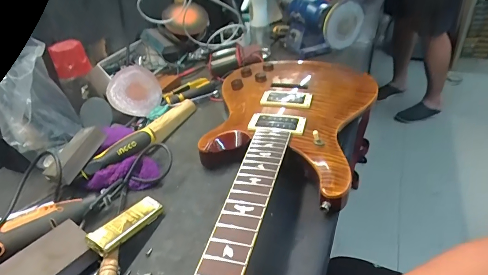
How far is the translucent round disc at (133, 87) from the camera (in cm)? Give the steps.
Edges: (105, 91), (162, 91)
Physical size: about 12.0 cm
Size in pixels = 162 - 105 = 57 px
Focal length: about 330 px
Distance = focal length * physical size / size in pixels = 330 * 12.0 / 57 = 69.5 cm
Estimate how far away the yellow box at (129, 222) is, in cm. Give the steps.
Edges: (91, 248), (161, 203)
Physical size: about 11.3 cm
Size in pixels = sqrt((161 - 91)^2 + (248 - 203)^2) = 83 px
Distance = focal length * physical size / size in pixels = 330 * 11.3 / 83 = 44.9 cm
